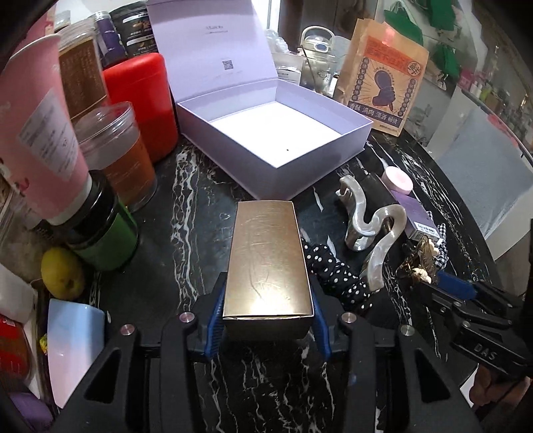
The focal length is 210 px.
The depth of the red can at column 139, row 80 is 15.3 cm.
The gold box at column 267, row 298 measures 4.1 cm across.
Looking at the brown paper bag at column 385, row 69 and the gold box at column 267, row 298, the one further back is the brown paper bag.
